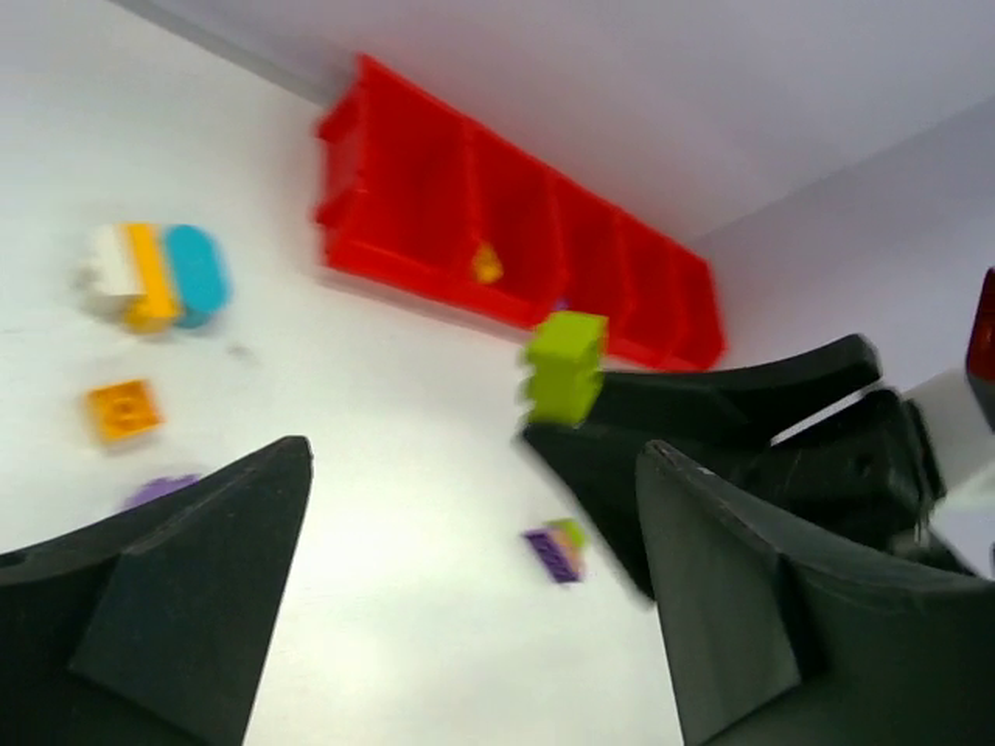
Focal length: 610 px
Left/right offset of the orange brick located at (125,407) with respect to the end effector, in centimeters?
21.1 cm left, more or less.
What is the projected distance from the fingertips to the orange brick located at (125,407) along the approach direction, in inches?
About 5.1 in.
